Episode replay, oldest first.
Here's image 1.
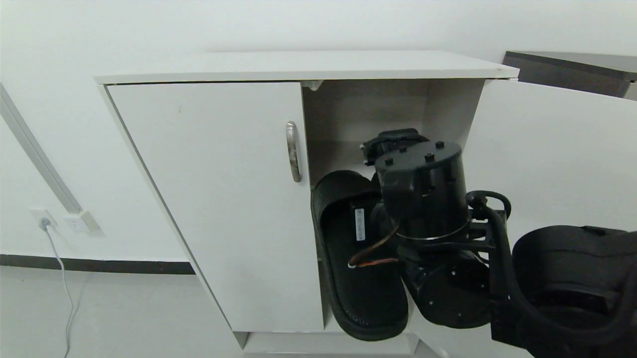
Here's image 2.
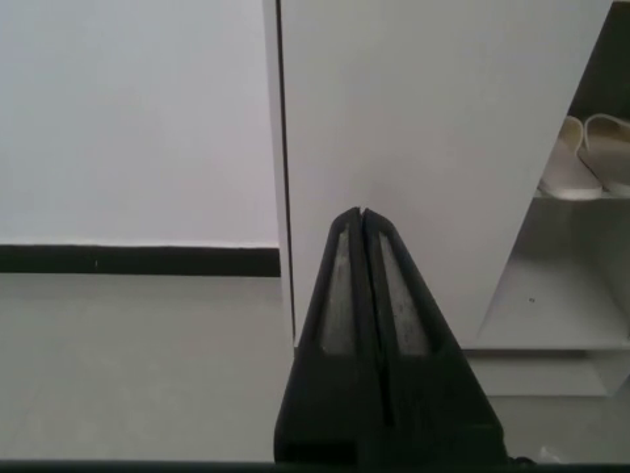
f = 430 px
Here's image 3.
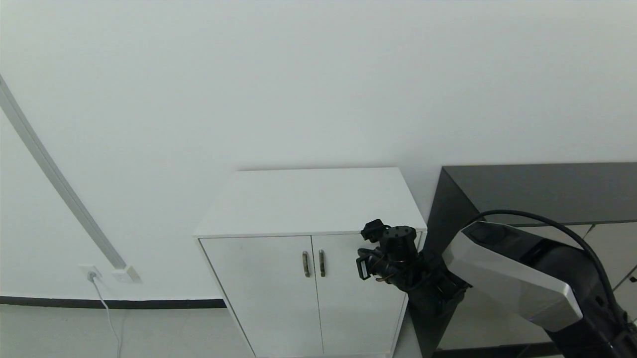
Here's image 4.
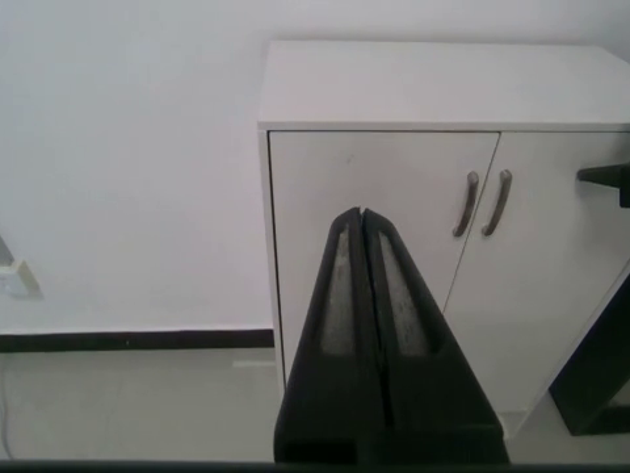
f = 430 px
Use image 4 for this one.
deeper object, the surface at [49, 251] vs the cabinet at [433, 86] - The surface at [49, 251].
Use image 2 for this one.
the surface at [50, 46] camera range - 26 inches.
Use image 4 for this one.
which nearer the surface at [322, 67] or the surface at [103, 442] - The surface at [322, 67].
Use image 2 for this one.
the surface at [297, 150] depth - 16 inches.
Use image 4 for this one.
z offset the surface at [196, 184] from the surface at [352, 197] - 13 inches.
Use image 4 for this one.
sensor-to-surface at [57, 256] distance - 38 inches.
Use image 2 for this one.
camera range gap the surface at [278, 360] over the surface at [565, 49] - 17 inches.
